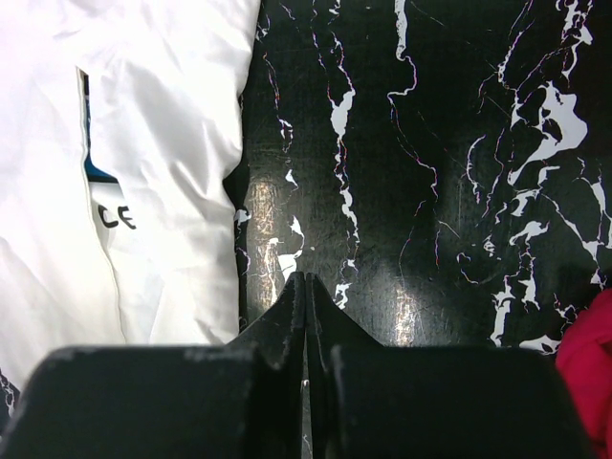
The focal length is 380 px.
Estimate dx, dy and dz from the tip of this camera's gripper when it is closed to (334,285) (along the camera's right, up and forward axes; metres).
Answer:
(0.019, -0.017, 0.115)

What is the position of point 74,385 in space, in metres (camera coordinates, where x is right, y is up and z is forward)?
(-0.021, -0.013, 0.032)

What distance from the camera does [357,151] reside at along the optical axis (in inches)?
9.44

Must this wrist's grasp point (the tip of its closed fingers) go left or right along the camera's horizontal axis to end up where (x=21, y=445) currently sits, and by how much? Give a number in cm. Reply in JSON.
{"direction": "left", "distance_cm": 2.1}

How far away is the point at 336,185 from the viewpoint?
0.248 m

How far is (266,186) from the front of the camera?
0.851ft

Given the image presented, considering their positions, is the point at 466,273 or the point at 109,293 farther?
the point at 109,293

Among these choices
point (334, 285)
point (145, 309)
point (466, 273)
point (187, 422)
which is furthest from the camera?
point (145, 309)

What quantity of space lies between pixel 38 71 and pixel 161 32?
0.362ft

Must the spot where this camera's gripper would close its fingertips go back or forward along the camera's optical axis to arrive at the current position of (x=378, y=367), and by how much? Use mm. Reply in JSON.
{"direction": "back", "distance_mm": 116}

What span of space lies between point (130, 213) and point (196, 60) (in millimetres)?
120

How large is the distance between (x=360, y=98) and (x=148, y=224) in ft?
0.538

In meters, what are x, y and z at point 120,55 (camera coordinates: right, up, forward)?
(-0.129, 0.121, 0.252)

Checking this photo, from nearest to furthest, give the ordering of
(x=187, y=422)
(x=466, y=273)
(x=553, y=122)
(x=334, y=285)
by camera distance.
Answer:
1. (x=187, y=422)
2. (x=553, y=122)
3. (x=466, y=273)
4. (x=334, y=285)

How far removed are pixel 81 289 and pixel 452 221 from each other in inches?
11.59

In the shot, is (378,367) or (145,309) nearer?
(378,367)

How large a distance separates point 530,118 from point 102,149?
0.271 metres

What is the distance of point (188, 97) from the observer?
24.9 centimetres

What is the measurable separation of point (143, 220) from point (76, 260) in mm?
94

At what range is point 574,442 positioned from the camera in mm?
29

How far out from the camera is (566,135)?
0.210 metres

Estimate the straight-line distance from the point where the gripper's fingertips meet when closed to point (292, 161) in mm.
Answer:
123

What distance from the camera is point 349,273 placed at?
25.9 cm

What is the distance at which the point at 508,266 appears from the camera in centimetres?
23.4

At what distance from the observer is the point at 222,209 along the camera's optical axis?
25.9 centimetres

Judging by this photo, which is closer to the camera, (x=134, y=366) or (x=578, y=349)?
(x=134, y=366)

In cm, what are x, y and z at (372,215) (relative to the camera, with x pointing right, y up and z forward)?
(4.1, 1.2, 24.7)
